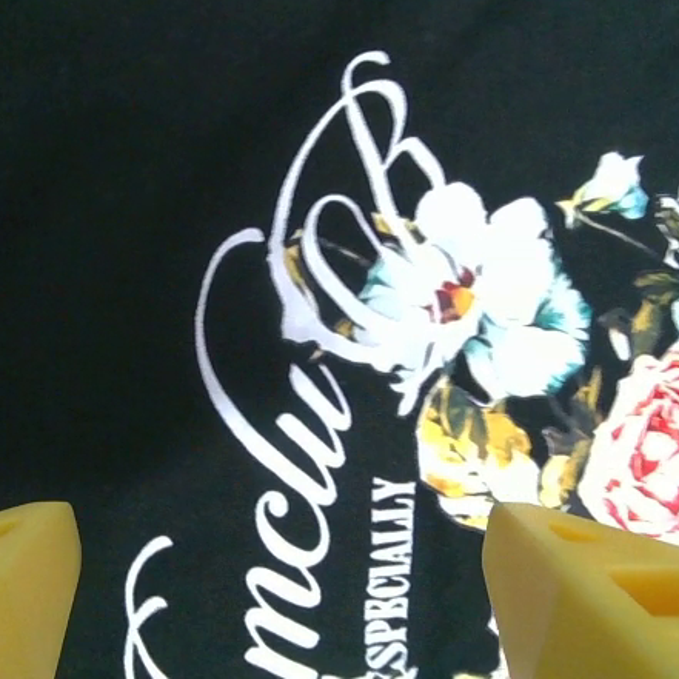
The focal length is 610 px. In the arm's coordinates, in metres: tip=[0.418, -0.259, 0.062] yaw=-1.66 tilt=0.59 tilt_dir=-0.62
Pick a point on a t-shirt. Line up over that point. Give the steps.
T-shirt: at (284, 256)
Where the gripper would land: (224, 484)
Gap right in the image ≈ 0.013 m
Gap up in the image ≈ 0.048 m
Image right, in the arm's axes = (cos(yaw), sin(yaw)) = (cos(-1.66), sin(-1.66)) = (-0.089, -0.996)
Image up, in the arm's axes = (-sin(yaw), cos(yaw)) = (0.996, -0.089)
Move = gap right × image right + gap up × image up = 0.013 × (-0.089, -0.996) + 0.048 × (0.996, -0.089) = (0.047, -0.017) m
New position = tip + move = (0.418, -0.259) + (0.047, -0.017) = (0.465, -0.276) m
Length of the move = √(0.047² + (-0.017)²) = 0.050 m
Lined up before moving (within 0.02 m)? 0.050 ≥ 0.02, so no
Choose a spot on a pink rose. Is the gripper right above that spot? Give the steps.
Pink rose: at (662, 479)
Where the gripper would land: (224, 484)
Gap right in the image ≈ 0.123 m
Gap up in the image ≈ -0.008 m
Image right, in the arm's axes = (cos(yaw), sin(yaw)) = (cos(-1.66), sin(-1.66)) = (-0.089, -0.996)
Image up, in the arm's axes = (-sin(yaw), cos(yaw)) = (0.996, -0.089)
Move = gap right × image right + gap up × image up = 0.123 × (-0.089, -0.996) + (-0.008) × (0.996, -0.089) = (-0.019, -0.122) m
New position = tip + move = (0.418, -0.259) + (-0.019, -0.122) = (0.399, -0.381) m
Length of the move = √((-0.019)² + (-0.122)²) = 0.123 m
Lined up (within 0.02 m)? 0.123 ≥ 0.02, so no
